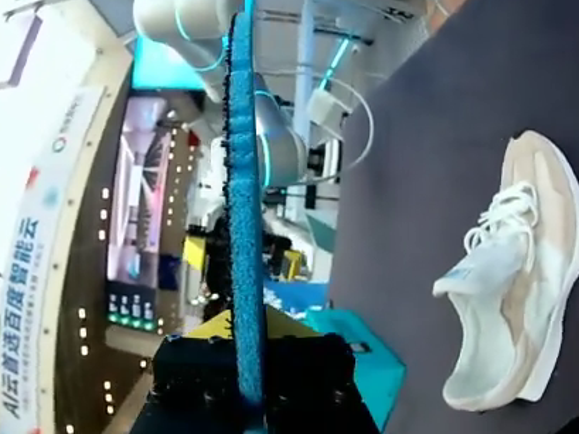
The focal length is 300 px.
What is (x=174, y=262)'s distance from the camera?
21.032ft

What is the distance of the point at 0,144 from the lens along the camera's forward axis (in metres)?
3.88

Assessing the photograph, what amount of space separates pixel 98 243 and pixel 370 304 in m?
6.62

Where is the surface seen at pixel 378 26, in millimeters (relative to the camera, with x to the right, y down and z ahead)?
(955, -1867, 2462)

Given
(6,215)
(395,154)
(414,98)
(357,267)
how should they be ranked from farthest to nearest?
(6,215)
(357,267)
(395,154)
(414,98)

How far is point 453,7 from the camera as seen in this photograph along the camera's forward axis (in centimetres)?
127.0

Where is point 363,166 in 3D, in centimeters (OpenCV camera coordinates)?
(22.7, -15.2, 89.1)

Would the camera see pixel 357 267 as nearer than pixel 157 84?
Yes

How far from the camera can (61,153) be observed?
186.58 inches

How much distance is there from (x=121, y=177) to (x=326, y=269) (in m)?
5.21

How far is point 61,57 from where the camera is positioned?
162.73 inches

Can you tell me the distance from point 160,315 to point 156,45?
6.56 meters

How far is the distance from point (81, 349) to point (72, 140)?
15.970 feet

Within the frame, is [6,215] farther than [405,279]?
Yes

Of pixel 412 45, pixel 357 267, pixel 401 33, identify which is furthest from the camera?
pixel 401 33

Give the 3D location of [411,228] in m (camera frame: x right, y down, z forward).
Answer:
(0.251, 0.026, 0.581)

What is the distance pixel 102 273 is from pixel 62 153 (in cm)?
285.9

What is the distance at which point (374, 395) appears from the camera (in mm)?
491

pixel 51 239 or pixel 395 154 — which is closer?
pixel 395 154

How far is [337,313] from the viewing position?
81.5 centimetres

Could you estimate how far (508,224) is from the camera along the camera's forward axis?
225 mm

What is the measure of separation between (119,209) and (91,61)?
3.41 m

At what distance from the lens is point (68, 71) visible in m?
4.36
